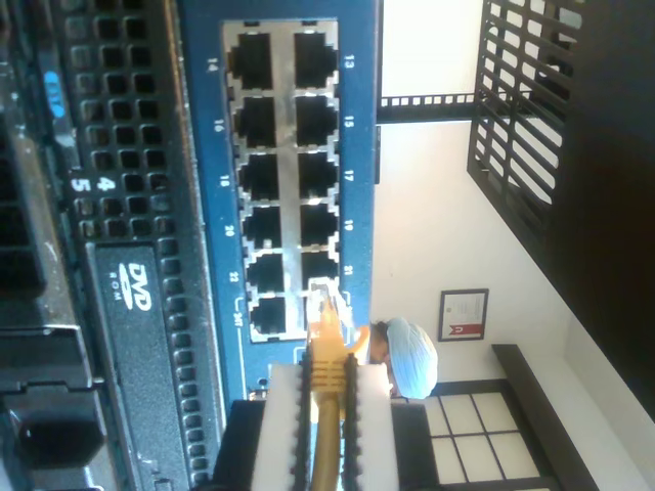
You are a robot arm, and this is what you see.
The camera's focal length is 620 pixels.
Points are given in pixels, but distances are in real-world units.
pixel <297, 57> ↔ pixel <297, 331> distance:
79 mm.
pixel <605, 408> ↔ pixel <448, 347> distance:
1054 mm.
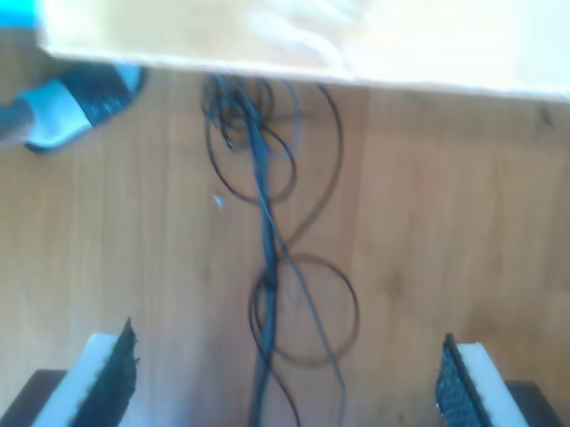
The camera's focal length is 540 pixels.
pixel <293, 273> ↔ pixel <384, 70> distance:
218 mm.
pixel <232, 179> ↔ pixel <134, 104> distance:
102 mm.
